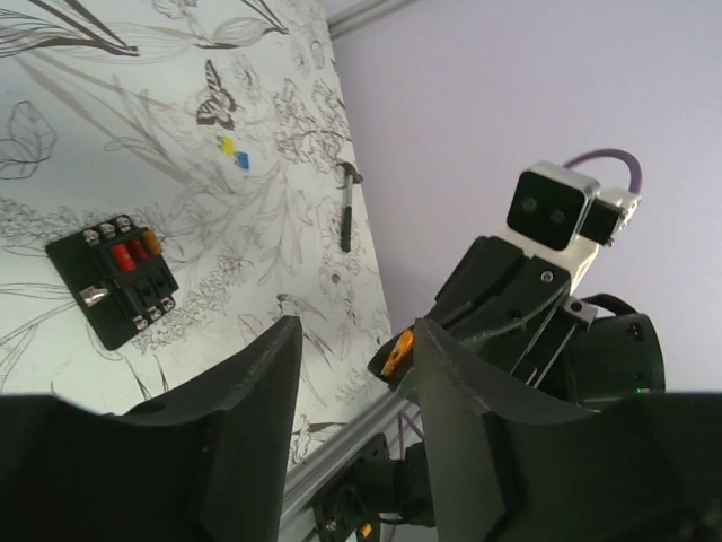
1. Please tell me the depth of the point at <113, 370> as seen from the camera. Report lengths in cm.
Seen from the camera, the point at <113, 370> lies at a depth of 31.5 cm.
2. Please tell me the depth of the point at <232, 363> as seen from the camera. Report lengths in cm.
Seen from the camera, the point at <232, 363> lies at a depth of 10.0 cm.
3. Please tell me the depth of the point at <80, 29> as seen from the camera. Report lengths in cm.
Seen from the camera, the point at <80, 29> lies at a depth of 34.5 cm.
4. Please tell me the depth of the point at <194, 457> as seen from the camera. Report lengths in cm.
Seen from the camera, the point at <194, 457> lies at a depth of 5.7 cm.
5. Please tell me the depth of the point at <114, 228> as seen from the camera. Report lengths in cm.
Seen from the camera, the point at <114, 228> lies at a depth of 32.7 cm.
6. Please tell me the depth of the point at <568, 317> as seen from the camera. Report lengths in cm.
Seen from the camera, the point at <568, 317> lies at a depth of 24.1 cm.
